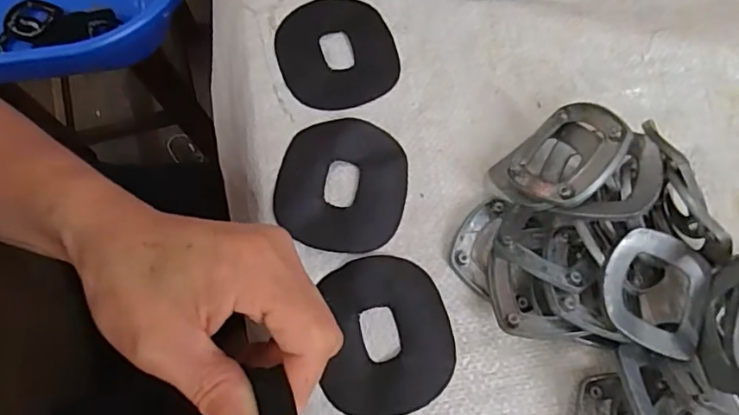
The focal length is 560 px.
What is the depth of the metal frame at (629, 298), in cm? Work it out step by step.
Opposite edges: (657, 230), (657, 354)
Physical size ≈ 6.3 cm
Size in pixels = 354 - 230 = 124 px
Distance = focal length · physical size / size in pixels = 560 · 6.3 / 124 = 28.5 cm
